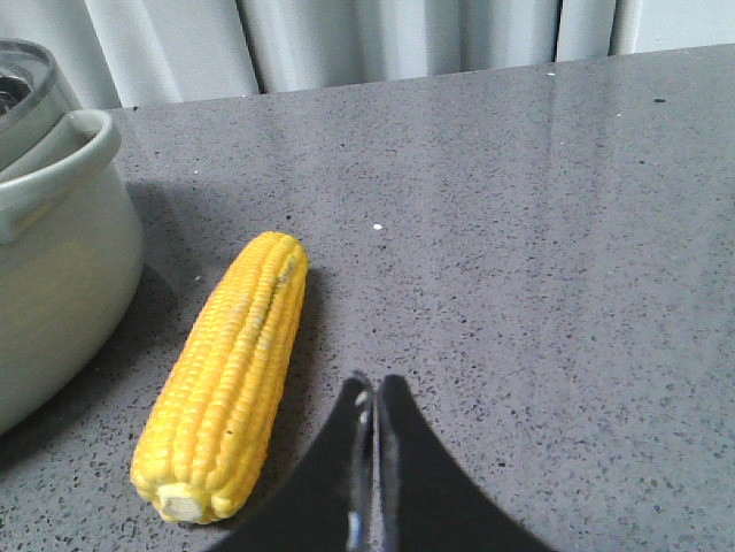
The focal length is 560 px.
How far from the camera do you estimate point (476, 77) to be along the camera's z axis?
542mm

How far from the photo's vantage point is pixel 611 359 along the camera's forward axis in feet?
0.88

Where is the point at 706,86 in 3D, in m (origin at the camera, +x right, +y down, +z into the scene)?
(0.278, -0.147, 0.470)

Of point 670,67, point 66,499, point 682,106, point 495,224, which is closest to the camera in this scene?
point 66,499

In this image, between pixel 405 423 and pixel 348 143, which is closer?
pixel 405 423

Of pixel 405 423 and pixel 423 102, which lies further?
pixel 423 102

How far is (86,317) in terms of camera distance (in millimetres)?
272

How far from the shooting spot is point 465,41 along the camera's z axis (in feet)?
1.92

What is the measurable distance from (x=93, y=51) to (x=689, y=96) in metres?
0.55

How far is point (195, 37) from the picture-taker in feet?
1.78

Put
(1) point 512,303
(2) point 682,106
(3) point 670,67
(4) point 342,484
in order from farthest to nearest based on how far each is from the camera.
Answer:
(3) point 670,67, (2) point 682,106, (1) point 512,303, (4) point 342,484

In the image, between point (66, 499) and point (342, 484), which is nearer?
point (342, 484)

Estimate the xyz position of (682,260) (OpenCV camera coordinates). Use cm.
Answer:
(17.2, -0.2, 31.3)

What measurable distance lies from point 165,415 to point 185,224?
215mm

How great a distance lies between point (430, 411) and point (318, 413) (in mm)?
52

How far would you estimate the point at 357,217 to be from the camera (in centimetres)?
38.4

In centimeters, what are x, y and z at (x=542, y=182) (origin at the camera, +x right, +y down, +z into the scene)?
(11.8, -5.6, 39.0)

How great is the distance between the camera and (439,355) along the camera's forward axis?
281 millimetres

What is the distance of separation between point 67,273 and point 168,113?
34.6 centimetres

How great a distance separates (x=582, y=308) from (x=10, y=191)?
263mm

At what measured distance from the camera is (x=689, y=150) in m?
0.40

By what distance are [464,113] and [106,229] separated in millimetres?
317

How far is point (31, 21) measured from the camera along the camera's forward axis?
0.55 metres
